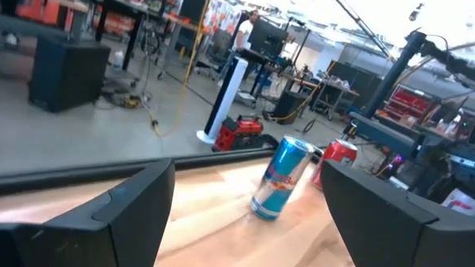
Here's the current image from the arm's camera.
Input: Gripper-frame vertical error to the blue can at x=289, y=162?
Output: It's 12.9 cm down.
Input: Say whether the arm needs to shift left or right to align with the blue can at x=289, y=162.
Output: That's right.
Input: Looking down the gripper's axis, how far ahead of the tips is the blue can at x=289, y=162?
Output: Approximately 24.8 cm.
